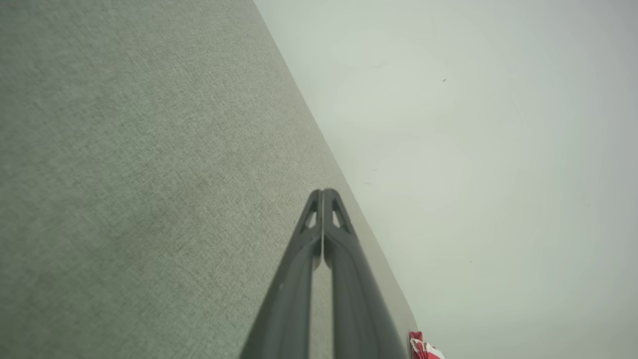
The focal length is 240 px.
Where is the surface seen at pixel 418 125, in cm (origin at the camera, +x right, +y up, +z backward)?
(23.4, 15.2, -56.9)

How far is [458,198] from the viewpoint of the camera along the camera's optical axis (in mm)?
645

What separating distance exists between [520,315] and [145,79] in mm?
1105

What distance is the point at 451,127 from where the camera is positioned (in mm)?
560

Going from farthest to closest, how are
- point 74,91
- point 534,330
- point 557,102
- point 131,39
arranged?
point 534,330
point 557,102
point 131,39
point 74,91

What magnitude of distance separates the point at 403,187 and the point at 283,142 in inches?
17.63

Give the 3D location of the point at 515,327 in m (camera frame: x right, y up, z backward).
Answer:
(0.670, -0.476, -0.787)

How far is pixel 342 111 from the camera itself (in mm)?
575

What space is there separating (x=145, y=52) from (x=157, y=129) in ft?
0.21

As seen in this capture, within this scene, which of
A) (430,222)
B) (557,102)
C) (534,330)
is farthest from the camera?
(534,330)

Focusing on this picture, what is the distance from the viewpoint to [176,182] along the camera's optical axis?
160 mm

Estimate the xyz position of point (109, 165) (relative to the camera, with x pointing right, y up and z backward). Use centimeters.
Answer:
(-11.7, 1.3, -12.9)

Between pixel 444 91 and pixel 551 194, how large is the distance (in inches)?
15.73

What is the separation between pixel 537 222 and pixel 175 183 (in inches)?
33.48

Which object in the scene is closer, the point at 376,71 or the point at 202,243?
the point at 202,243

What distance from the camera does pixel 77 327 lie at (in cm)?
10.1

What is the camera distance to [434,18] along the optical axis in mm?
465

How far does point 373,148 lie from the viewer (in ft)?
2.00

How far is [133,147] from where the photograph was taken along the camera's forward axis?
0.467ft

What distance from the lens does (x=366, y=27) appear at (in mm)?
487

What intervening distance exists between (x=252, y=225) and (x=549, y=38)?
2.078 ft

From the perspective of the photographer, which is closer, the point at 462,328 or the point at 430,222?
the point at 430,222
